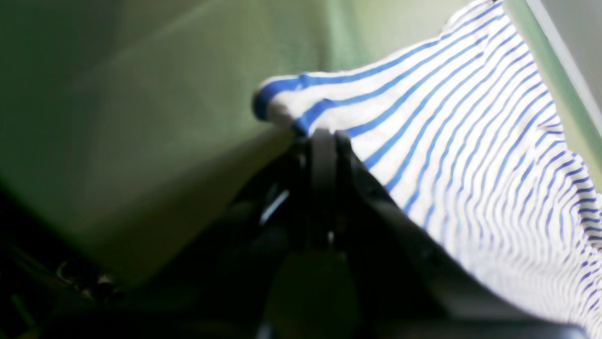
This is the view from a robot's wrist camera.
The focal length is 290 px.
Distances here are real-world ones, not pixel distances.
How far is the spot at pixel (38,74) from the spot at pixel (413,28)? 354 mm
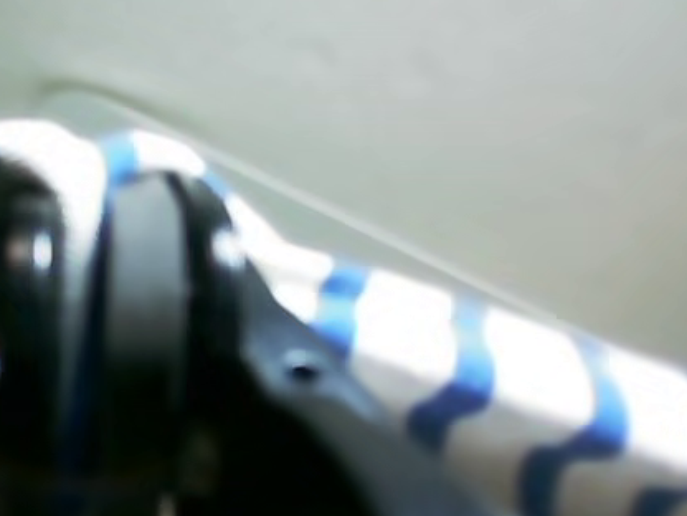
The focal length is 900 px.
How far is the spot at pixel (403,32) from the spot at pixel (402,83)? 29 mm
